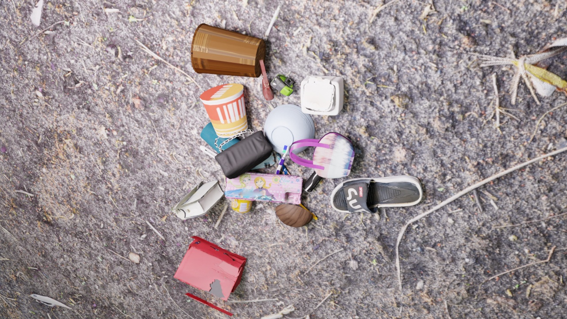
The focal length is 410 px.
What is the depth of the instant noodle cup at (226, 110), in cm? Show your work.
Opposite edges: (218, 85), (238, 132)
Real size: about 14.6 cm
Size in pixels = sqrt((238 - 218)^2 + (132 - 85)^2) = 51 px
Depth = focal length * real size / size in pixels = 410 * 14.6 / 51 = 117.4 cm
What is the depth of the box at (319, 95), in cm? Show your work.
Opposite edges: (300, 95), (343, 95)
Real size: about 11.3 cm
Size in pixels = 343 - 300 = 43 px
Depth = focal length * real size / size in pixels = 410 * 11.3 / 43 = 107.7 cm
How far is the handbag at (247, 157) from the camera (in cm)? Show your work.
Opposite edges: (222, 170), (269, 141)
Real size: about 15.7 cm
Size in pixels = sqrt((269 - 222)^2 + (170 - 141)^2) = 55 px
Depth = focal length * real size / size in pixels = 410 * 15.7 / 55 = 117.0 cm
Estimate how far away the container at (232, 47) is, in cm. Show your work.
Opposite edges: (192, 41), (264, 59)
Real size: about 19.8 cm
Size in pixels = sqrt((264 - 192)^2 + (59 - 41)^2) = 74 px
Depth = focal length * real size / size in pixels = 410 * 19.8 / 74 = 109.7 cm
